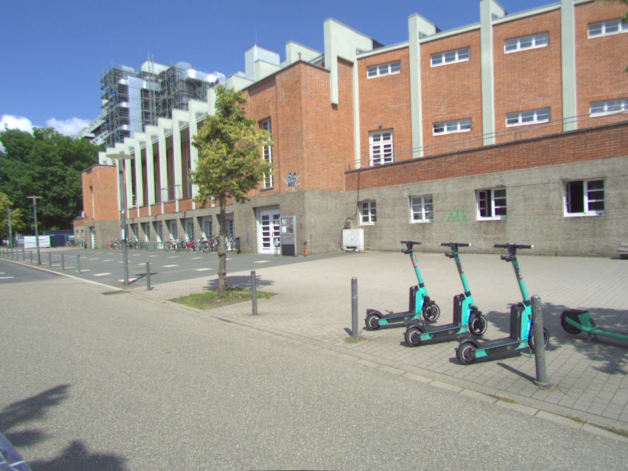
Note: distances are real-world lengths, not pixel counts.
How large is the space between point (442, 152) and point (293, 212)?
7.11 meters

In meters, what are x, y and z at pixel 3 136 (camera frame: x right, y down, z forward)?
(-51.92, -16.02, 63.06)

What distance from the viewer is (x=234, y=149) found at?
817 centimetres

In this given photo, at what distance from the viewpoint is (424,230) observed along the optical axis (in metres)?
17.3

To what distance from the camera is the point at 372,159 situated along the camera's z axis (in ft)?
69.4

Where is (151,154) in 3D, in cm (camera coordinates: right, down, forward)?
(-1551, -756, 3674)

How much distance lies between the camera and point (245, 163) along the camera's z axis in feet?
28.3

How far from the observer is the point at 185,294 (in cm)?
924

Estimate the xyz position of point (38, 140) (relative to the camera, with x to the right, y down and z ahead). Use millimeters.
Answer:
(-47735, -15953, 65729)

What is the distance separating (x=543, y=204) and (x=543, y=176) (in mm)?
937

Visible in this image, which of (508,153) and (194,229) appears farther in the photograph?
(194,229)

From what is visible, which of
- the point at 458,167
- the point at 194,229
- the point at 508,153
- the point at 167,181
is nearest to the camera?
the point at 508,153

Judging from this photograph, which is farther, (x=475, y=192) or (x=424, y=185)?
(x=424, y=185)

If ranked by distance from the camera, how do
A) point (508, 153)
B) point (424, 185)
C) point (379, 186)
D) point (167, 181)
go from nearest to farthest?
point (508, 153)
point (424, 185)
point (379, 186)
point (167, 181)

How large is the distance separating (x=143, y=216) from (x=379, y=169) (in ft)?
89.4

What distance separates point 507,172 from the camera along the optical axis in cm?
1482

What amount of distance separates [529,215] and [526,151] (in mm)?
2227

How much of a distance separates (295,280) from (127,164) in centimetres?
3656

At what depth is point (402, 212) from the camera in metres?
18.1

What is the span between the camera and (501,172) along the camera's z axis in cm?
1498

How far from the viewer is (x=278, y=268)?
13542 millimetres

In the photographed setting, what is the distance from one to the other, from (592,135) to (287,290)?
11177mm

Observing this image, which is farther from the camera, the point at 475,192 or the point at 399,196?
the point at 399,196
